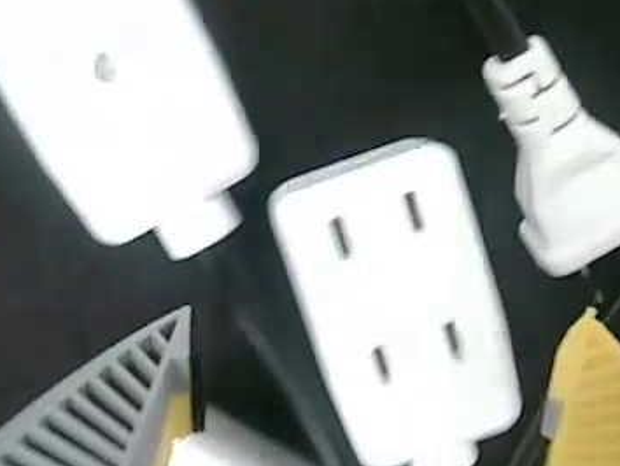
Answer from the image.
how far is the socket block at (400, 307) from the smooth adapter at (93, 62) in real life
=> 5.5 centimetres
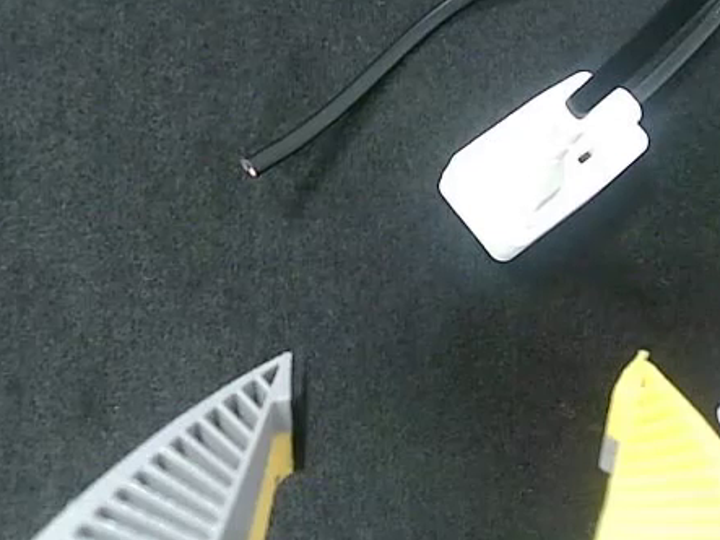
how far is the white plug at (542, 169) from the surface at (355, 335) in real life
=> 6.1 centimetres
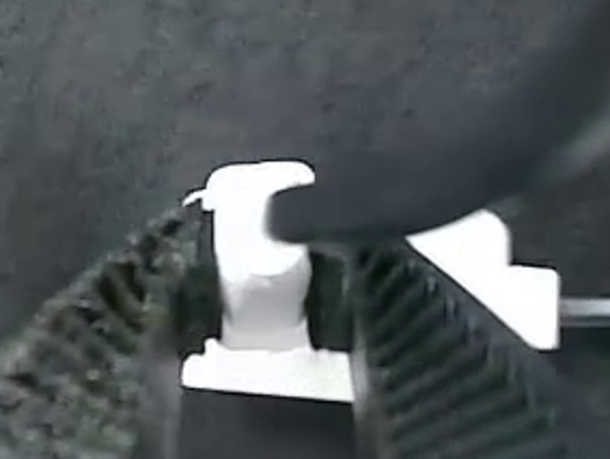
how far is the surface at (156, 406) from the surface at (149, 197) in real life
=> 5.6 centimetres
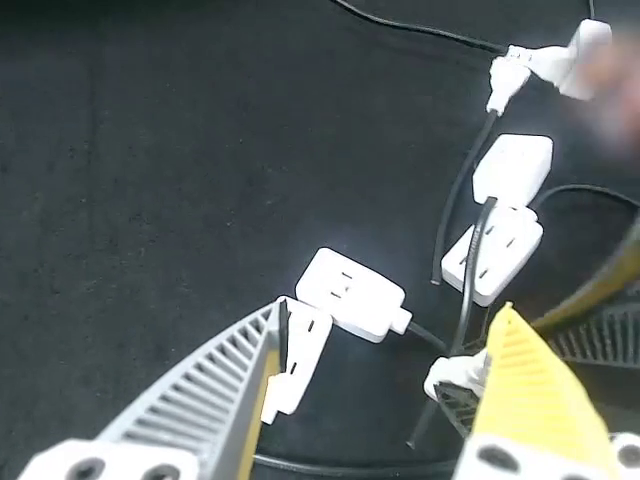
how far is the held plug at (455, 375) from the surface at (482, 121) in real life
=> 18.0 centimetres
